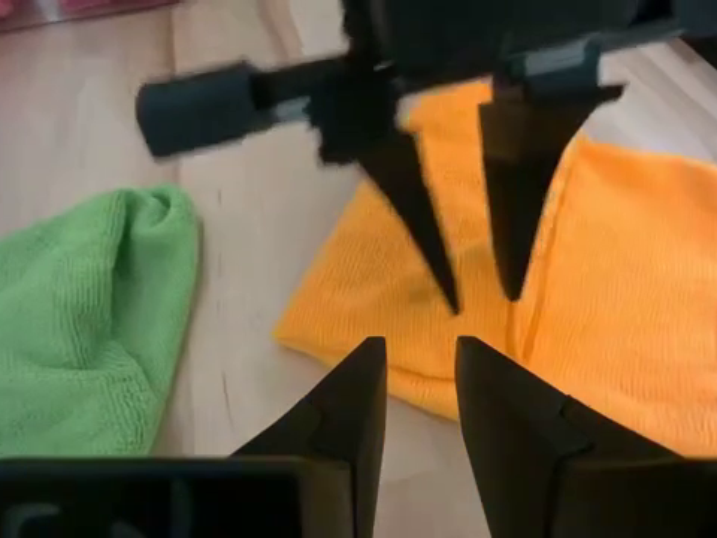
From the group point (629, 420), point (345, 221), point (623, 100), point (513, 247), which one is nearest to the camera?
point (513, 247)

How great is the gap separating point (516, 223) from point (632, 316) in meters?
0.100

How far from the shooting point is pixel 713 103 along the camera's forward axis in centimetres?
32.4

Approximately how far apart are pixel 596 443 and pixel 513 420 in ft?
0.046

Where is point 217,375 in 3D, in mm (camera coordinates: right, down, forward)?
(-61, 46, 213)

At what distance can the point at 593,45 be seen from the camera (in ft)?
0.450

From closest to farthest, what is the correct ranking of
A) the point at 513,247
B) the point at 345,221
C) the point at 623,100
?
the point at 513,247 < the point at 345,221 < the point at 623,100

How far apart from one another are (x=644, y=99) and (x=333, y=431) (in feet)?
1.186

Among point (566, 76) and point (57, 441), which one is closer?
point (566, 76)

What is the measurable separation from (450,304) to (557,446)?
118 millimetres

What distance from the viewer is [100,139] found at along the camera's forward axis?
310 millimetres

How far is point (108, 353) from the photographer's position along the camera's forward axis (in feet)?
0.670

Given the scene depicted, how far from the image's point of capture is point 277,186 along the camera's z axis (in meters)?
0.282

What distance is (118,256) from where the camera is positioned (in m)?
0.229

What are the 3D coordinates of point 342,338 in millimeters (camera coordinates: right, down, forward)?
(-6, 30, 212)

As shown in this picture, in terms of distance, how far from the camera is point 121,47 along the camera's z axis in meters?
0.373

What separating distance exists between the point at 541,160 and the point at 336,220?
136 millimetres

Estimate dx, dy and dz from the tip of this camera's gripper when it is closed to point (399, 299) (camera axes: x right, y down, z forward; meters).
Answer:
(0.003, -0.005, 0.115)

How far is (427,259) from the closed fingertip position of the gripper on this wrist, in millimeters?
57

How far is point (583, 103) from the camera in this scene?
139mm

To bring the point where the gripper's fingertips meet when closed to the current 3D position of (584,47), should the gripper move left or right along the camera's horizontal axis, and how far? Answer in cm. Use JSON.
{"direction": "right", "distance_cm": 5.0}

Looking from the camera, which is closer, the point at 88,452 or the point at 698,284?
the point at 88,452

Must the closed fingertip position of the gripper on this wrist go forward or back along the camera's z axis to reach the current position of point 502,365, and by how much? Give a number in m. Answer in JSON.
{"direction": "back", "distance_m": 0.021}

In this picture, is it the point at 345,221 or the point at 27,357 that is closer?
the point at 27,357

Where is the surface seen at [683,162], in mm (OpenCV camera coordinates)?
(177, -58, 252)

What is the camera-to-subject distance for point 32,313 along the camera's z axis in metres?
0.199
